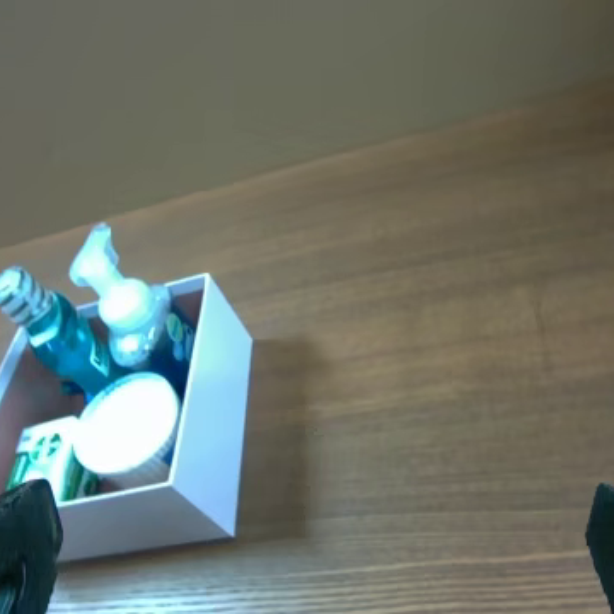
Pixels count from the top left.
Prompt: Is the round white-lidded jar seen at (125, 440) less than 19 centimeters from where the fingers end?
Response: nope

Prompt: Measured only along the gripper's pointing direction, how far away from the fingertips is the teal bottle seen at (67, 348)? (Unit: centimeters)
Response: 28.8 centimeters

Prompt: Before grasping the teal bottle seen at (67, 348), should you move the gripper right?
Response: nope

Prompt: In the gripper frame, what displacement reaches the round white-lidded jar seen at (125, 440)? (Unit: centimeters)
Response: left 15.1 centimeters, down 17.8 centimeters, forward 24.2 centimeters

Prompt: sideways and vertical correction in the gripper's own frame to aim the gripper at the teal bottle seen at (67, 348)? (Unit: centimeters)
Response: left 20.4 centimeters, down 12.9 centimeters

